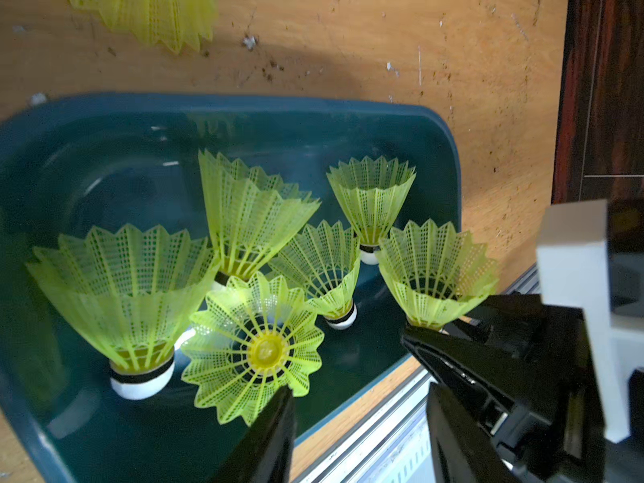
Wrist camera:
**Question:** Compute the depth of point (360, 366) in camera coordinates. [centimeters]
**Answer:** About 20.6 cm

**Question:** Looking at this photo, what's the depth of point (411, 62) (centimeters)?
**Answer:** About 24.7 cm

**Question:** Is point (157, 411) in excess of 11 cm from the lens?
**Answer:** Yes

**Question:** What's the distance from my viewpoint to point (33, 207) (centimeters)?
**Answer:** About 12.7 cm

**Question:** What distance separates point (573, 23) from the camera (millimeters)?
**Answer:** About 431 mm

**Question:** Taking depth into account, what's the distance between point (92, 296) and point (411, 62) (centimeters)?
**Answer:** About 28.1 cm

